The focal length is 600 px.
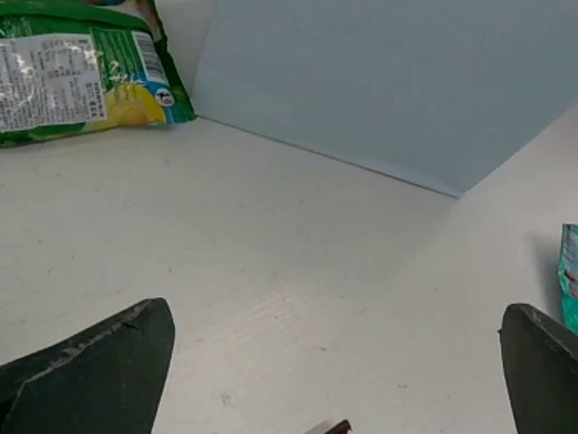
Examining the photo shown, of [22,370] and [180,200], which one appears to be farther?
[180,200]

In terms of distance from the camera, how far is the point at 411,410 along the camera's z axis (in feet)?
1.192

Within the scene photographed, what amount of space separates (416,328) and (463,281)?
0.187 ft

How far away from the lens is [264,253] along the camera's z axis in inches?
14.93

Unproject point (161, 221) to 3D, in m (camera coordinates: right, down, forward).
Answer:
(-0.075, 0.003, 0.368)

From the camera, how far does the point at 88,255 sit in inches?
13.61

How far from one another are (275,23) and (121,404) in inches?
9.64

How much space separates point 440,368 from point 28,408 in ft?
1.083

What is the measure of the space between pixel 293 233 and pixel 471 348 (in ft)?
0.472

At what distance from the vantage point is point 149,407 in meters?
0.139

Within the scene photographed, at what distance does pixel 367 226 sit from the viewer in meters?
0.412

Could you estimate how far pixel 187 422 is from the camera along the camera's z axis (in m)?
0.322

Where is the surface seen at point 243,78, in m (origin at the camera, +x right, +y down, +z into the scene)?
(-0.026, -0.081, 0.365)

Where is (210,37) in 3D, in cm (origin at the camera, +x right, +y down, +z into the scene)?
(-4.2, -9.8, 34.1)

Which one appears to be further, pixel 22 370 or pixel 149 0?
pixel 149 0

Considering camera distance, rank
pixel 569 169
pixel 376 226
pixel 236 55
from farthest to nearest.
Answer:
pixel 569 169 > pixel 376 226 > pixel 236 55

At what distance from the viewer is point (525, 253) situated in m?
0.447

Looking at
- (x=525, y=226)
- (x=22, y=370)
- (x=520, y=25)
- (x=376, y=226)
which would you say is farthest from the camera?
(x=525, y=226)

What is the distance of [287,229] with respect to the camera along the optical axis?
392mm

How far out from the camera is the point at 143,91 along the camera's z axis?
14.45 inches

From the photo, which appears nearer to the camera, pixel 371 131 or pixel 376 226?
pixel 371 131

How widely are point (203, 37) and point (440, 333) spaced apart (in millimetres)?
263

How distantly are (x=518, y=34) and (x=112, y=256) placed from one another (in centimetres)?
24.9
